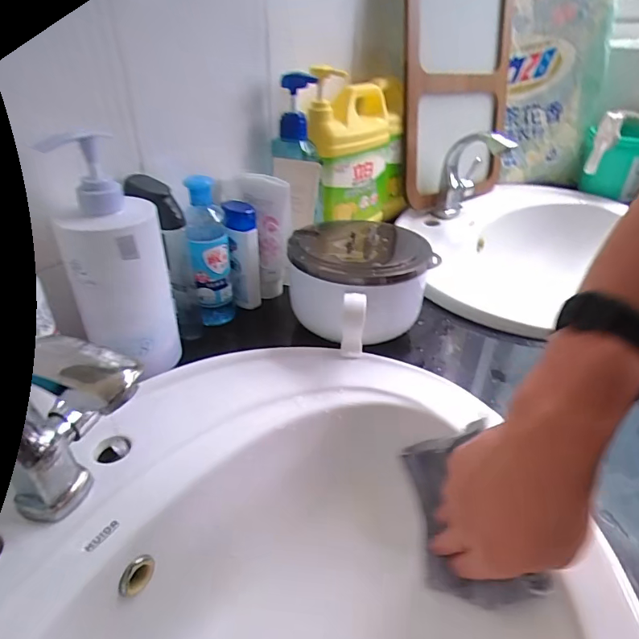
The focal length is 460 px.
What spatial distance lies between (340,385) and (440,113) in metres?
0.585

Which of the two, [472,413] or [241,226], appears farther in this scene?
[241,226]

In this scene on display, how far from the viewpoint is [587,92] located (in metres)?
0.896

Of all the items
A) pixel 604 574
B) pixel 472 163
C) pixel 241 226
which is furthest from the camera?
pixel 472 163

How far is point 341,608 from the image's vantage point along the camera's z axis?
0.391 m

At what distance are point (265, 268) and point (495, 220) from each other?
1.564 feet

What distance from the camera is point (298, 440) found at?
1.420 ft

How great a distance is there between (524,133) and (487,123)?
89 mm

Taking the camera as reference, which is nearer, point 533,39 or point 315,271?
point 315,271

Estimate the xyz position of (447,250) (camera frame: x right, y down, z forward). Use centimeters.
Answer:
(21.8, -11.8, 79.3)

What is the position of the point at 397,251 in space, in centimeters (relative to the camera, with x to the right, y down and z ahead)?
(8.4, -7.3, 49.7)

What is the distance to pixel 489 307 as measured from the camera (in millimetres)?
817

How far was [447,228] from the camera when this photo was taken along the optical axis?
78.7 centimetres

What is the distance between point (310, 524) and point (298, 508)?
1.8cm

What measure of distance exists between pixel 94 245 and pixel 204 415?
0.553 feet

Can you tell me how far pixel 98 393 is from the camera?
243mm

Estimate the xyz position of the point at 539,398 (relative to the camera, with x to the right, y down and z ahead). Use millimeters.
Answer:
(129, 46, 271)

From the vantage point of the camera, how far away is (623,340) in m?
0.257

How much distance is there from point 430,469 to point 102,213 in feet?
1.149

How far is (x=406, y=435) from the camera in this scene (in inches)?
16.86

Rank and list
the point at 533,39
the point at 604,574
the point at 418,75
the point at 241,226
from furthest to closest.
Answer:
the point at 533,39 > the point at 418,75 > the point at 241,226 > the point at 604,574

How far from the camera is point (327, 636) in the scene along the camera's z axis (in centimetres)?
38.0

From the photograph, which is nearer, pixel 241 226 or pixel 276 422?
pixel 276 422
